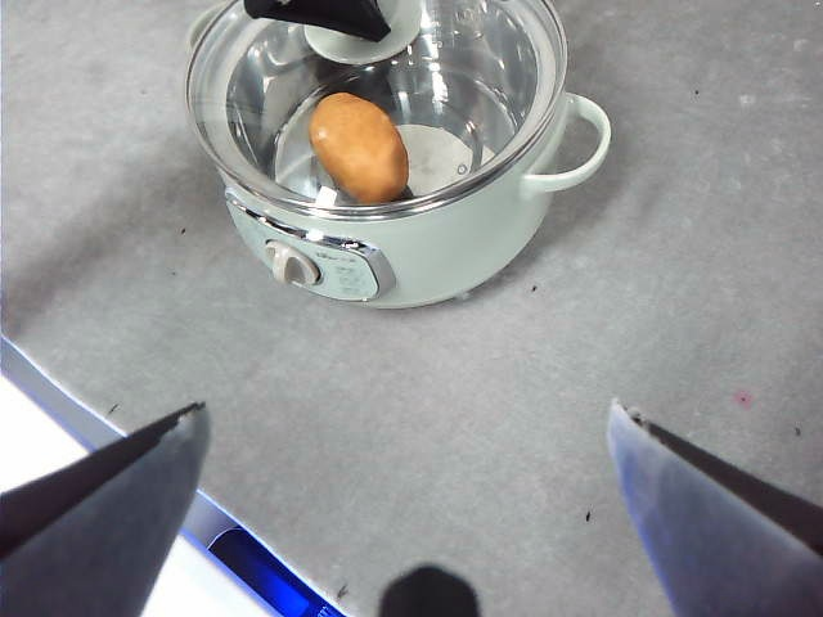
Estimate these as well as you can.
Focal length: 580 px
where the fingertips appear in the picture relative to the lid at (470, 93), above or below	below
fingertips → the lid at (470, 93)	387 mm
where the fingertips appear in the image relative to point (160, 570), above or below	above
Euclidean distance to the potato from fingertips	283 mm
